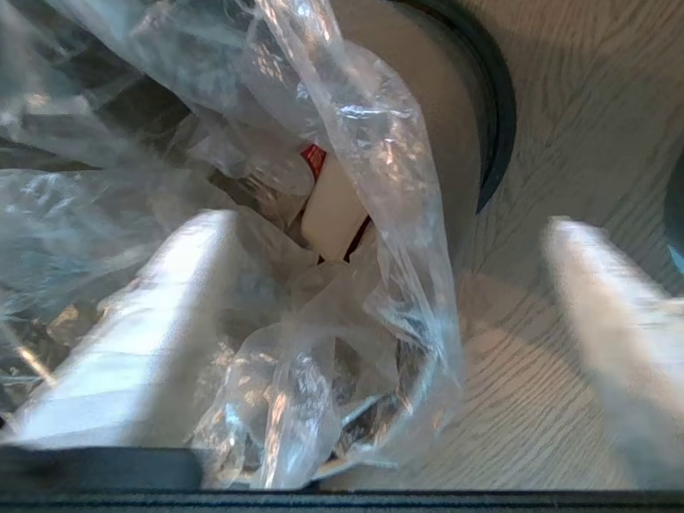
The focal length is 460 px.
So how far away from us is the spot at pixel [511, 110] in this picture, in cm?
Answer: It's 39.2 centimeters away.
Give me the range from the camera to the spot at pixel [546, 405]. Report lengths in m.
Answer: It's roughly 0.482 meters from the lens.
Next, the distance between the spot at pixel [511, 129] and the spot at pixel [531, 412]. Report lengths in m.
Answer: Around 0.302 meters, point to point.
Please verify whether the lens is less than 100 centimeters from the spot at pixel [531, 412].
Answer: Yep.
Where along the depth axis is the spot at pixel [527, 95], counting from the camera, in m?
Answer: Estimated at 0.386 meters.
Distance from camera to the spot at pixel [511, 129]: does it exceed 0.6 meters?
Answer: Nope.
